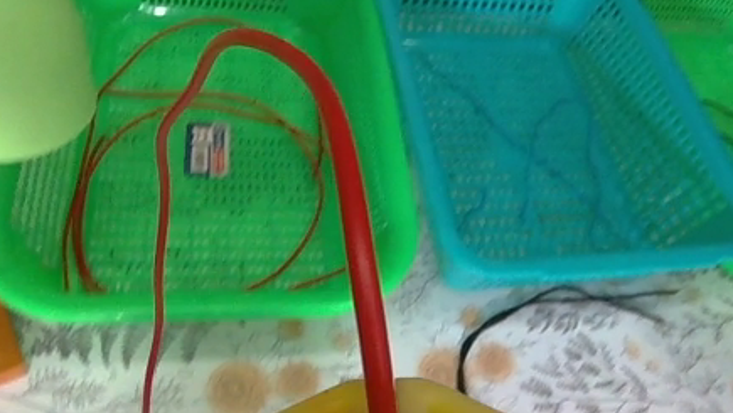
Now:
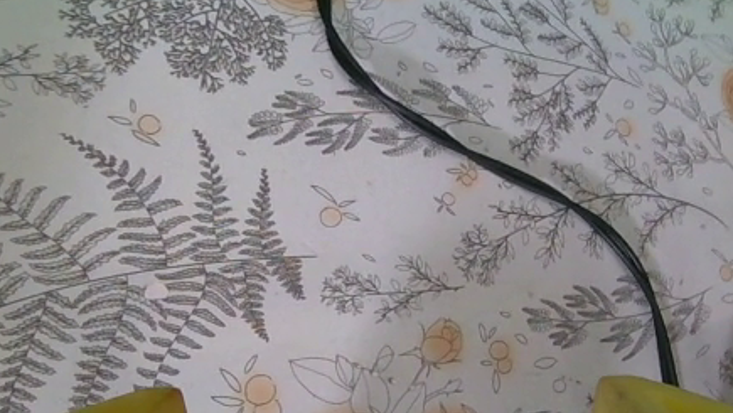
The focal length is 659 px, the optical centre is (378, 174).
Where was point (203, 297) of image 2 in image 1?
out of view
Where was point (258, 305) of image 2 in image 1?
out of view
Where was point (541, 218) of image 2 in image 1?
out of view
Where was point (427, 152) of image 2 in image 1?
out of view
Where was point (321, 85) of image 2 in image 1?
out of view
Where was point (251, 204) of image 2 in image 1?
out of view
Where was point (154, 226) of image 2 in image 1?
out of view
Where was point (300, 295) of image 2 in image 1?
out of view
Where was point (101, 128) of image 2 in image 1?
out of view
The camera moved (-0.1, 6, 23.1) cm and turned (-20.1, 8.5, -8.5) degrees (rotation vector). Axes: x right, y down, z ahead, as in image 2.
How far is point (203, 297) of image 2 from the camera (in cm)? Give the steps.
Match in image 1: out of view, so can't triangulate
Depth ≈ 22.4 cm
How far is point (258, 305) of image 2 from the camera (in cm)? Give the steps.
Match in image 1: out of view, so can't triangulate
Depth ≈ 23.1 cm
